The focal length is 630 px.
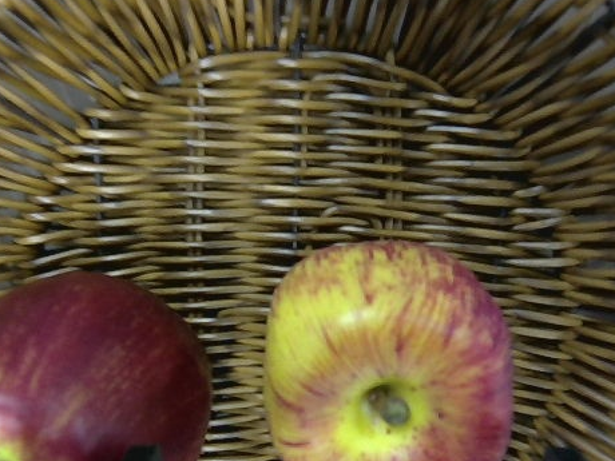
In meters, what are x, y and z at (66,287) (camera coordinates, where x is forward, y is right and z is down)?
(0.180, -0.070, 0.017)

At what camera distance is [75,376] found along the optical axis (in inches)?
6.17

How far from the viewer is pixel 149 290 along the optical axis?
201 mm

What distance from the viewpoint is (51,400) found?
0.150m

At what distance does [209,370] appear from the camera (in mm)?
205

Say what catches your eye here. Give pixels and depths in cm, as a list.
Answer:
- wicker basket (297, 114): 21.4 cm
- darker red apple (43, 434): 14.6 cm

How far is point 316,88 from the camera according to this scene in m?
0.211

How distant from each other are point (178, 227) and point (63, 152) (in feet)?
0.150

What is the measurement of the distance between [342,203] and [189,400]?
8.4 cm

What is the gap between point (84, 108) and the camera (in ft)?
0.694

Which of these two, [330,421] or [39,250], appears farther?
[39,250]

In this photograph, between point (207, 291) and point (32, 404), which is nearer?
point (32, 404)

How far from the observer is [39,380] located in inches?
5.97

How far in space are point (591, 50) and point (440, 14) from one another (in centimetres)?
4.4

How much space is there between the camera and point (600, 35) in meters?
0.178

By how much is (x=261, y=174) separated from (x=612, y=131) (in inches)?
4.38

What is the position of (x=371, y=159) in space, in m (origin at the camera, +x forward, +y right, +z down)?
(0.218, 0.022, -0.024)
